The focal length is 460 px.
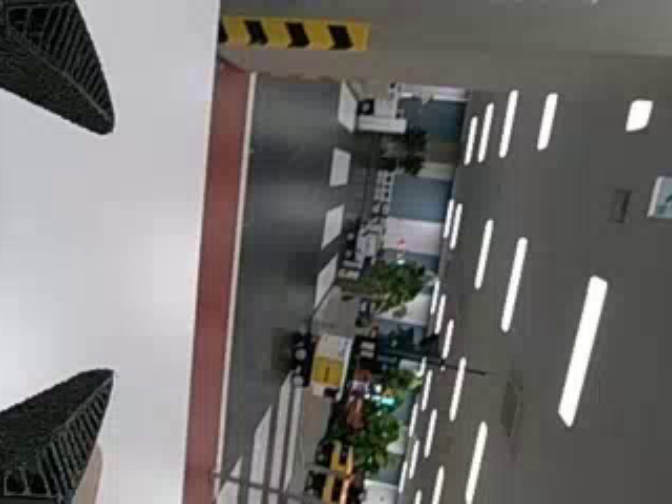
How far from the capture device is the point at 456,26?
6.071 feet

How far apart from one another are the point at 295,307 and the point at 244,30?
3948 millimetres

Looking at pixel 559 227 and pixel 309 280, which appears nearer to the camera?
pixel 559 227

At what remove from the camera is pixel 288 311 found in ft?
17.232

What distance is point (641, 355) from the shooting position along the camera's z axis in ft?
10.205

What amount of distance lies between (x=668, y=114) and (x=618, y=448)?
2269 millimetres

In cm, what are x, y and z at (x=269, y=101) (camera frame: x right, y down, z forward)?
(-51.2, -115.3, 345.1)

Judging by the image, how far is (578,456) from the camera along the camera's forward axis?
3.727 m

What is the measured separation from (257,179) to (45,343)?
10.542 ft

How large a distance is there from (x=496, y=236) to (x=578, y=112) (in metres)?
3.186

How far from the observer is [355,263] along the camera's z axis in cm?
961.0

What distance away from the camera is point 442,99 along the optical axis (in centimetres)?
1293.0

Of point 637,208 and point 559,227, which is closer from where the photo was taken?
point 637,208

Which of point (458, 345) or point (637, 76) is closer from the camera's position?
point (637, 76)

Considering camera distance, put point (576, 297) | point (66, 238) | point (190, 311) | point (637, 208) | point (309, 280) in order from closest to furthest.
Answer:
point (66, 238), point (190, 311), point (637, 208), point (576, 297), point (309, 280)

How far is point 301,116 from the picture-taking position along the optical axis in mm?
4497

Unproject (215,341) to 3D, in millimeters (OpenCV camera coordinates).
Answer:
(-848, 624, 3123)

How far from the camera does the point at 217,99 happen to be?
251.6 centimetres

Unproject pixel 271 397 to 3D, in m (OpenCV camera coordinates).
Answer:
(-0.712, 1.607, 4.966)

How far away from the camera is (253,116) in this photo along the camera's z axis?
3.122 m

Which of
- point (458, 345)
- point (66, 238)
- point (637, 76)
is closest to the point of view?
point (66, 238)

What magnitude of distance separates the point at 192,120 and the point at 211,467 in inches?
137.63

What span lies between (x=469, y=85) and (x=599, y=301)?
2281 millimetres
